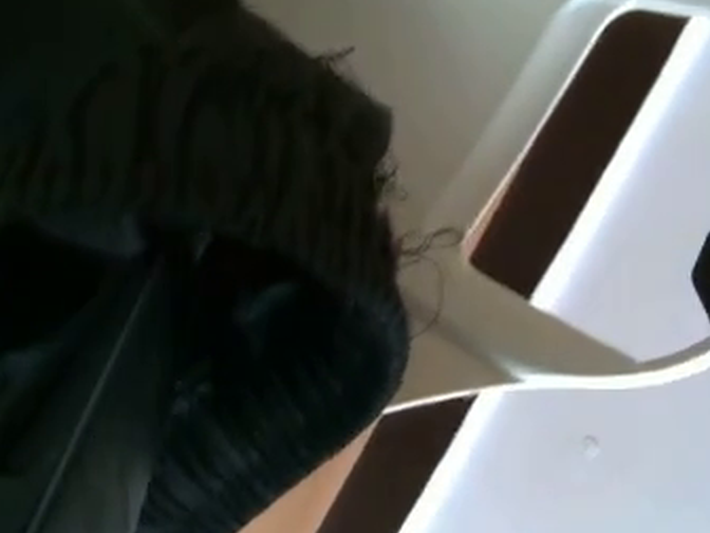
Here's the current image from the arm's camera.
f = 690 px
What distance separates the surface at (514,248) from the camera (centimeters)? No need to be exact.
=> It's 56 cm away.
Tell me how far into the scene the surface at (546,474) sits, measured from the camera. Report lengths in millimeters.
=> Close to 496 mm.
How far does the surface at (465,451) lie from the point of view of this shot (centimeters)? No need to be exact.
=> Looks like 56 cm.
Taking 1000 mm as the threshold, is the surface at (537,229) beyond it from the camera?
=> no
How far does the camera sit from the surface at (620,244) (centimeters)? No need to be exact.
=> Around 49 cm.
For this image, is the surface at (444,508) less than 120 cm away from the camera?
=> yes
